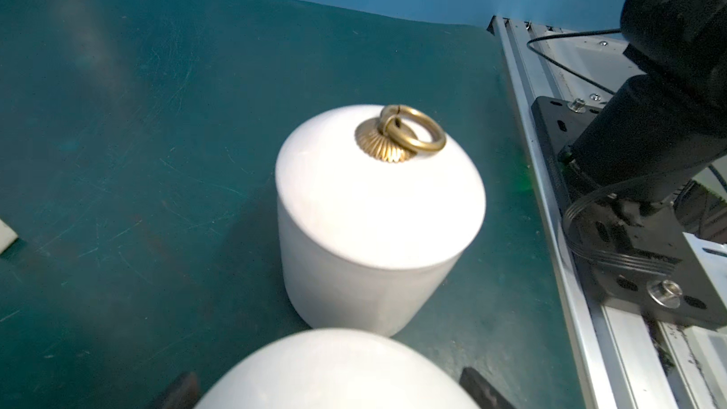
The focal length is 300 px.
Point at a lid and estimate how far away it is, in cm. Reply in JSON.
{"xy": [394, 215], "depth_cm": 9.3}
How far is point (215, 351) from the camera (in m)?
0.137
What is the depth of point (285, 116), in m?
0.243
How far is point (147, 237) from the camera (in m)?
0.168
